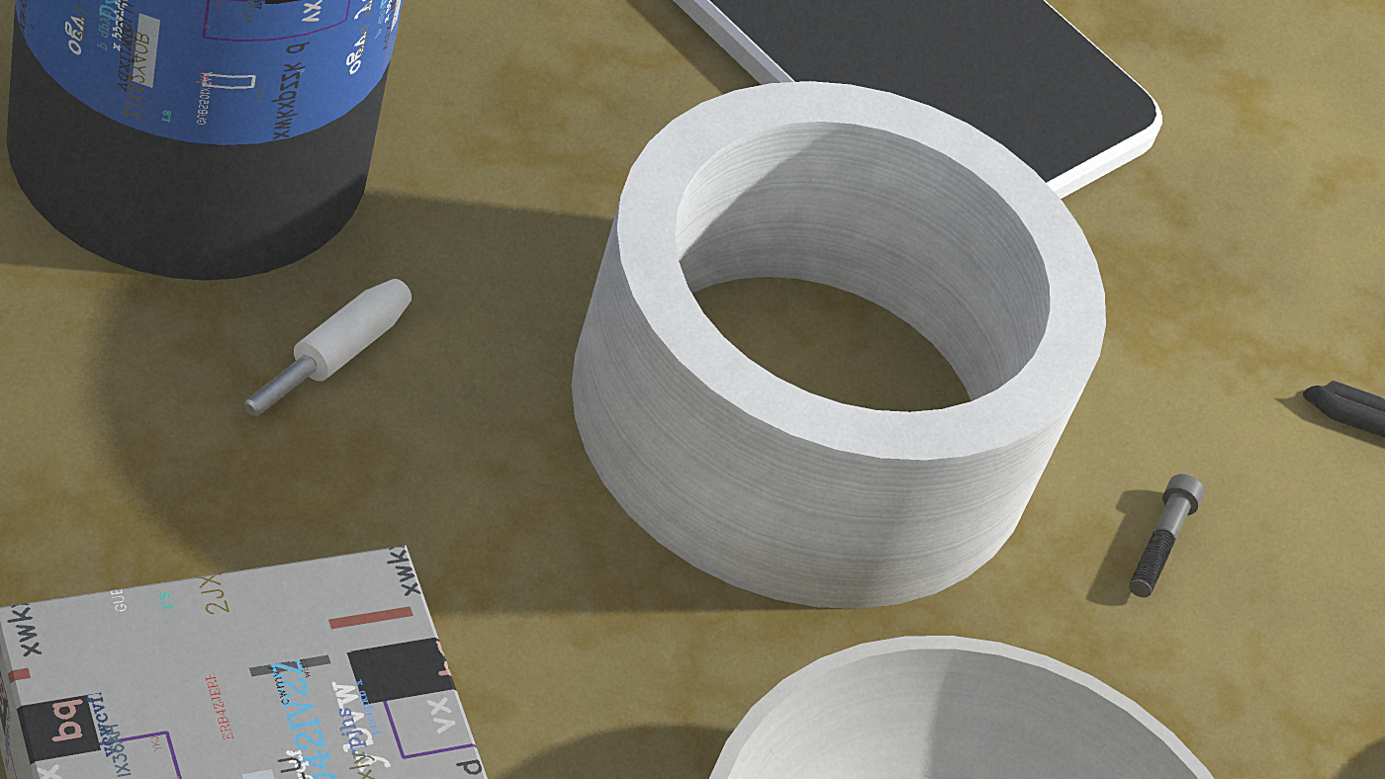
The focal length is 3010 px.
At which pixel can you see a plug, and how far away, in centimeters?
(336, 341), 60.0 centimeters

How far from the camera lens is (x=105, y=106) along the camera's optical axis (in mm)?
581

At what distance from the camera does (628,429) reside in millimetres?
587

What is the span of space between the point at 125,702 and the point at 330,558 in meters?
0.05

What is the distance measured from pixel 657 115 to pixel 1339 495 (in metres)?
0.17

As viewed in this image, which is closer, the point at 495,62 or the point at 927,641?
the point at 927,641

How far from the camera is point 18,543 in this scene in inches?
22.18

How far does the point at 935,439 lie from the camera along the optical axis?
0.56 m

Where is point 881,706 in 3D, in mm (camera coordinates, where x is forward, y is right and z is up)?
(563, 35, -59)

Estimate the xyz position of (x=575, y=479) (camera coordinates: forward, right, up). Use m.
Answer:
(0.602, -0.023, -0.018)

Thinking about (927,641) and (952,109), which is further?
(952,109)

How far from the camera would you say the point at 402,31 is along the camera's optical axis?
2.209ft

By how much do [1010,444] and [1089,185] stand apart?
0.14 meters

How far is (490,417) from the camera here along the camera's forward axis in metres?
0.61

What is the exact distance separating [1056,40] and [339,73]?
198mm

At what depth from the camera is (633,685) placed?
1.880 feet

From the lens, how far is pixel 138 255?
608mm

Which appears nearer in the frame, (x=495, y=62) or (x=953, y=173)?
(x=953, y=173)
